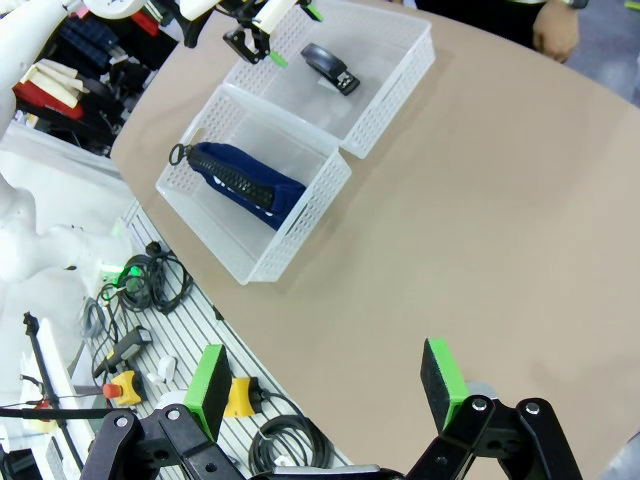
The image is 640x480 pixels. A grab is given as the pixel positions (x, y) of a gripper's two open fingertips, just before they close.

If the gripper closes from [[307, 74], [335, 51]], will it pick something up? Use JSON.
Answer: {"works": true}

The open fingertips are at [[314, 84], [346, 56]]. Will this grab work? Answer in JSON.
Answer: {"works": true}

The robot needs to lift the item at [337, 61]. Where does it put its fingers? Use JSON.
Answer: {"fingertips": [[313, 85], [344, 54]]}

